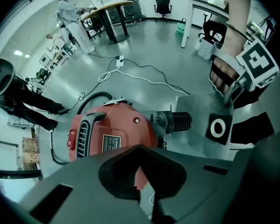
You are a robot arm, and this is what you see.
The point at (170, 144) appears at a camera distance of 45.4 cm.
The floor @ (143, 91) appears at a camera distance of 64.8 cm.
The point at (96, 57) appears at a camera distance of 100.4 cm.
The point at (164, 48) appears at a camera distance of 85.4 cm.
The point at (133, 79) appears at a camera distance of 70.8 cm.
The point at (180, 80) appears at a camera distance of 65.1 cm.
